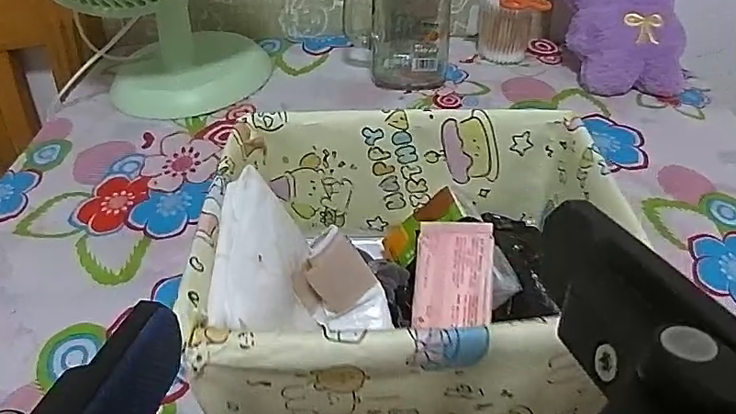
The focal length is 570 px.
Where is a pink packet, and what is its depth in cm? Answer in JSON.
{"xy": [450, 276], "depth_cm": 26.5}
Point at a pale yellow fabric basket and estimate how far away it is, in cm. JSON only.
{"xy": [377, 386], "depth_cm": 19.9}
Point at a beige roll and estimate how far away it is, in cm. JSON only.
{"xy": [336, 285], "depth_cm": 23.8}
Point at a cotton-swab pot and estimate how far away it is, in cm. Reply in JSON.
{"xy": [509, 28], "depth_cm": 58.0}
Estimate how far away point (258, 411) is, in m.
0.200
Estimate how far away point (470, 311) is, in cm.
25.5
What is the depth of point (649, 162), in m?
0.450
